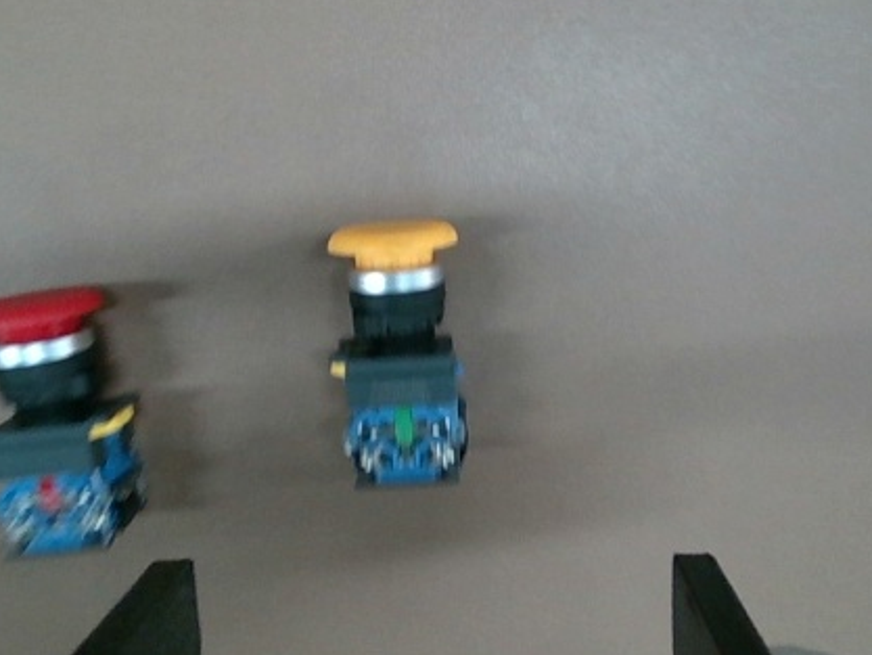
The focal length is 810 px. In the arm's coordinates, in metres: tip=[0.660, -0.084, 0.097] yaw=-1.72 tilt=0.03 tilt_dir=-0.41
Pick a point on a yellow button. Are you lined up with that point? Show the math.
Yellow button: at (400, 369)
Spot straight below the gripper: (448, 446)
Error right in the image ≈ -0.015 m
Error up in the image ≈ 0.024 m
Image right, in the arm's axes = (cos(yaw), sin(yaw)) = (cos(-1.72), sin(-1.72)) = (-0.149, -0.989)
Image up, in the arm's axes = (-sin(yaw), cos(yaw)) = (0.989, -0.149)
Move = error right × image right + error up × image up = -0.015 × (-0.149, -0.989) + 0.024 × (0.989, -0.149) = (0.026, 0.011) m
Target = tip + move = (0.660, -0.084) + (0.026, 0.011) = (0.686, -0.073) m
Distance to move = √(0.026² + 0.011²) = 0.028 m
Lined up (within 0.02 m)? 0.028 ≥ 0.02, so no
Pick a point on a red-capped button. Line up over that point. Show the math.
Red-capped button: at (49, 421)
Spot straight below the gripper: (448, 446)
Error right in the image ≈ -0.125 m
Error up in the image ≈ 0.009 m
Image right, in the arm's axes = (cos(yaw), sin(yaw)) = (cos(-1.72), sin(-1.72)) = (-0.149, -0.989)
Image up, in the arm's axes = (-sin(yaw), cos(yaw)) = (0.989, -0.149)
Move = error right × image right + error up × image up = -0.125 × (-0.149, -0.989) + 0.009 × (0.989, -0.149) = (0.028, 0.122) m
Target = tip + move = (0.660, -0.084) + (0.028, 0.122) = (0.688, 0.038) m
Distance to move = √(0.028² + 0.122²) = 0.125 m
Lined up before the move (within 0.02 m)? 0.125 ≥ 0.02, so no
